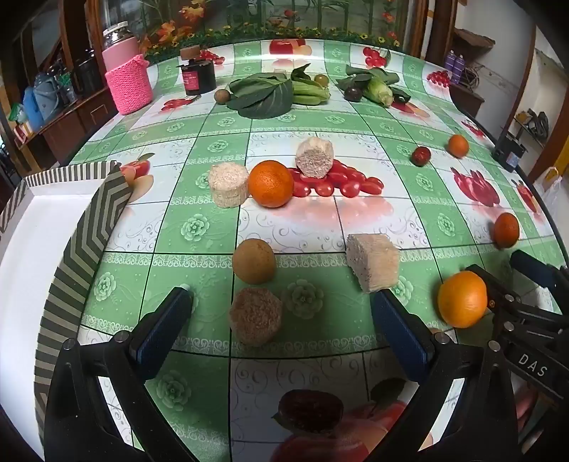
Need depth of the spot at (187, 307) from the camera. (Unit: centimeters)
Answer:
10.4 cm.
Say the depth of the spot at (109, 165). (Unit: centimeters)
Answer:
13.7 cm.
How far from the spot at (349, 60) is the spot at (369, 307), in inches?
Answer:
19.7 in.
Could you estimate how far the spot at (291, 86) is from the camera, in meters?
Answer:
0.221 m.
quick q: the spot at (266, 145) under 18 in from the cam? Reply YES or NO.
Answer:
YES.
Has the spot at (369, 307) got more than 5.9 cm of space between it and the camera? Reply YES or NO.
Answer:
YES.
